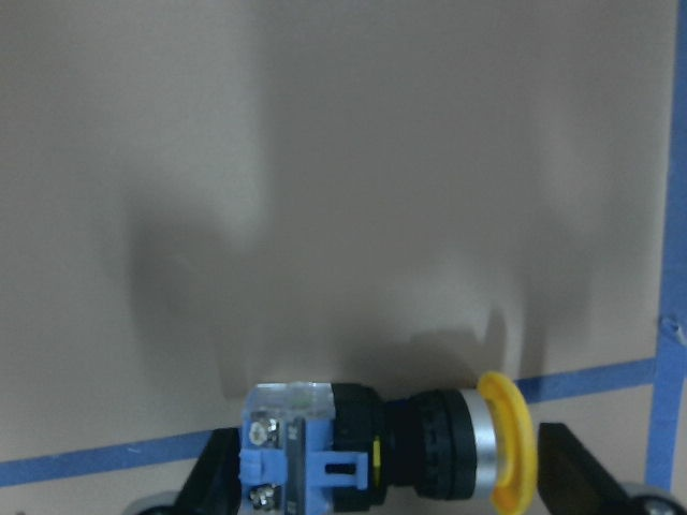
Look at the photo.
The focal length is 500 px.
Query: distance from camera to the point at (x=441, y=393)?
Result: 13.9cm
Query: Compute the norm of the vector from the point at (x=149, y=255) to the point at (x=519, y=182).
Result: 10.6cm
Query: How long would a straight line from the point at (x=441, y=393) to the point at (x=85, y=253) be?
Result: 10.8cm
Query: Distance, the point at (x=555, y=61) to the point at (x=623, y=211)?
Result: 4.7cm
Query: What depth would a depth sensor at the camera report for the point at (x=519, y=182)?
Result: 13.9cm
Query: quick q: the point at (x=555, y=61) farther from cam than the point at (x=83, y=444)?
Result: no
